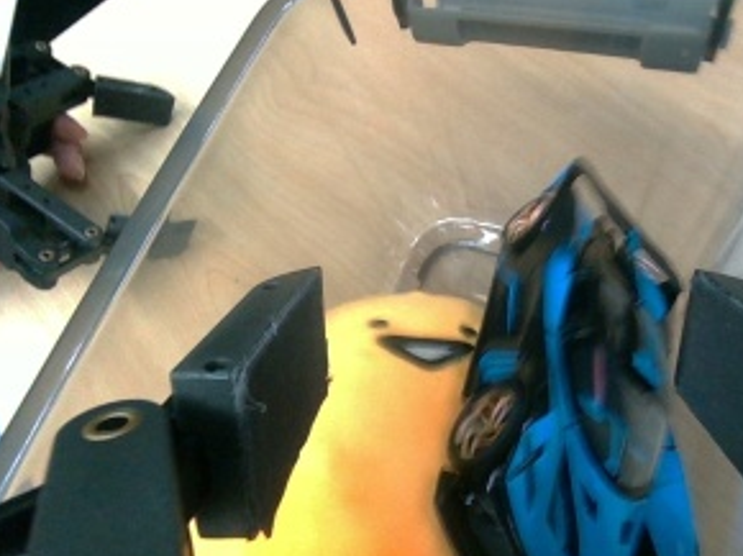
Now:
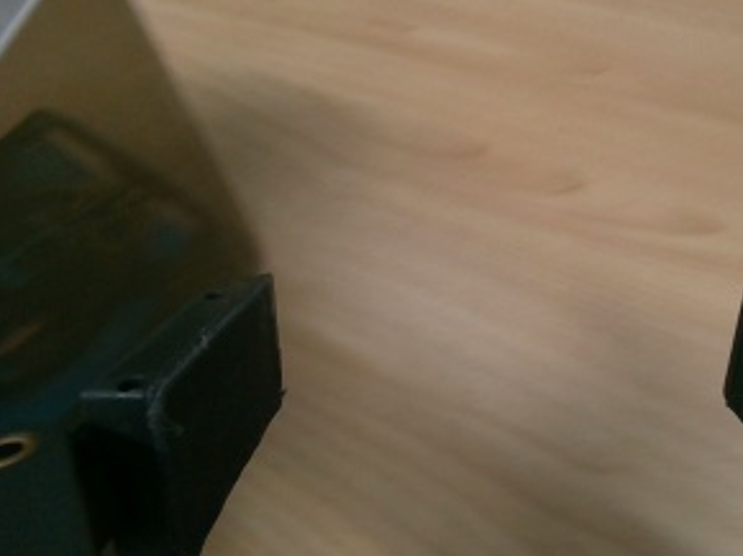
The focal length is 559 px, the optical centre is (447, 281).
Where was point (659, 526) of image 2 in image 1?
out of view
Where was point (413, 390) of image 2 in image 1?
out of view
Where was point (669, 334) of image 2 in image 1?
out of view
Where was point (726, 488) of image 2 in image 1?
out of view
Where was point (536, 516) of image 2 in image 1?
out of view
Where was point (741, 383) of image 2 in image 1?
on the gripper
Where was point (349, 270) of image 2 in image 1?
out of view
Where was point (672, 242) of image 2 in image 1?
out of view
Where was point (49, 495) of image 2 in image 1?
on the gripper
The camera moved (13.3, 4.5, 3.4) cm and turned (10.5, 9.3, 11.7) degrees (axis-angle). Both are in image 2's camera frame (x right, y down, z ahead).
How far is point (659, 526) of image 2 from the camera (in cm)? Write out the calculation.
Match in image 1: out of view, so can't triangulate
Depth by eye: about 14.7 cm
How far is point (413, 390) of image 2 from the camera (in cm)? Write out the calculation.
Match in image 1: out of view, so can't triangulate
Depth by eye: about 17.6 cm
